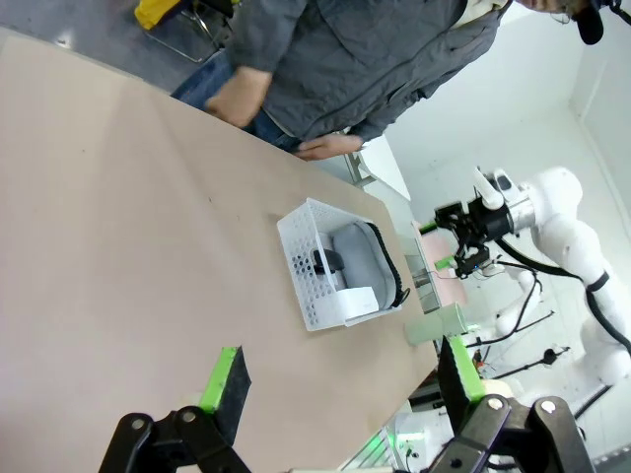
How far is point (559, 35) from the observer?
6.154ft

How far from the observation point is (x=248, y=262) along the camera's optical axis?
19.89 inches

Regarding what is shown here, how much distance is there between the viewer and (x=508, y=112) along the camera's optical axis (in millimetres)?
2733

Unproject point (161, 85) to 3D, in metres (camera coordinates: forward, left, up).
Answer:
(1.808, 0.894, 0.910)

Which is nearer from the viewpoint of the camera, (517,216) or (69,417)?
(69,417)

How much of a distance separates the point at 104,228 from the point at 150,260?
6.4 cm

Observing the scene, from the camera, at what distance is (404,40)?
0.592 meters

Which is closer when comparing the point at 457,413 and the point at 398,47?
the point at 457,413

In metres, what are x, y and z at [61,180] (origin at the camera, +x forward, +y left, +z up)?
(0.293, 0.255, 0.061)

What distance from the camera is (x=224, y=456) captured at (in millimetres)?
81

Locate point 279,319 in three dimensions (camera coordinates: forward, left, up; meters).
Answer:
(0.515, 0.053, -0.114)

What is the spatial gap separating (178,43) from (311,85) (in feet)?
6.479

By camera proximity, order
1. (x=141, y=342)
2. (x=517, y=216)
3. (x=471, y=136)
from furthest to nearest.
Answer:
(x=471, y=136)
(x=517, y=216)
(x=141, y=342)

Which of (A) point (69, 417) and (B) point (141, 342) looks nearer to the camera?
(A) point (69, 417)

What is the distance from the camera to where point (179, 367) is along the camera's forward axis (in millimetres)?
341

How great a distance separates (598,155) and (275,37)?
3328mm

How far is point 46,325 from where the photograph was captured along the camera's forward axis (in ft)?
0.775

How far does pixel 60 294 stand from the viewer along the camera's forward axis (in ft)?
0.846

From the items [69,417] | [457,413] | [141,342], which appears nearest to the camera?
[457,413]

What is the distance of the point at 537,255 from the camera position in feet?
8.980

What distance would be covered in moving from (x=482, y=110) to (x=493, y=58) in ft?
2.017

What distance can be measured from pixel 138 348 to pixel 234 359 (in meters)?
0.233

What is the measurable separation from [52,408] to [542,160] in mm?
3576
